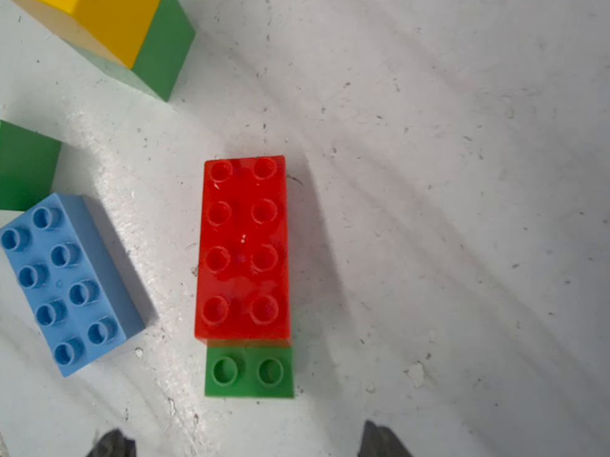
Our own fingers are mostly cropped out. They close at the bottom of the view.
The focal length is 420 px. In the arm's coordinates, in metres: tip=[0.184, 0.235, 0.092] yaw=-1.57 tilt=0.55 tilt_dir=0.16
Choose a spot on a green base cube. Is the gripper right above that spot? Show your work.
Green base cube: pixel (254, 369)
Going straight down, the gripper lands at: (261, 386)
Gap right in the image ≈ -0.002 m
Gap up in the image ≈ 0.005 m
Image right, in the arm's axes = (cos(yaw), sin(yaw)) = (cos(-1.57), sin(-1.57)) = (0.001, -1.000)
Image up, in the arm's axes = (-sin(yaw), cos(yaw)) = (1.000, 0.001)
Move = gap right × image right + gap up × image up = -0.002 × (0.001, -1.000) + 0.005 × (1.000, 0.001) = (0.005, 0.002) m
Target = tip + move = (0.184, 0.235) + (0.005, 0.002) = (0.189, 0.237) m
Distance to move = √(0.005² + 0.002²) = 0.005 m
Lined up (within 0.02 m)? 0.005 < 0.02, so yes
